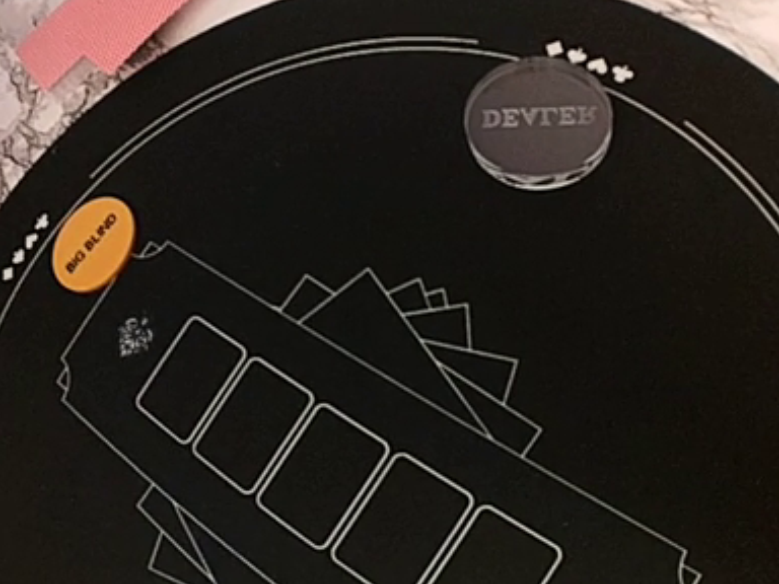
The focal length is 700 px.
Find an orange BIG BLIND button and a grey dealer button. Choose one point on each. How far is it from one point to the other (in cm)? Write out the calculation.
Orange BIG BLIND button: at (94, 240), depth ≈ 31.3 cm
Grey dealer button: at (536, 114), depth ≈ 27.1 cm
Difference across the image ≈ 20.4 cm
Depth difference = 31.3 − 27.1 = 4.2 cm
Distance = √(difference across the image² + depth difference²) = √(20.4² + 4.2²) = 20.8 cm
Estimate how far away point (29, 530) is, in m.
0.271
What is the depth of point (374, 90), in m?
0.306
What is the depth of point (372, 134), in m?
0.296
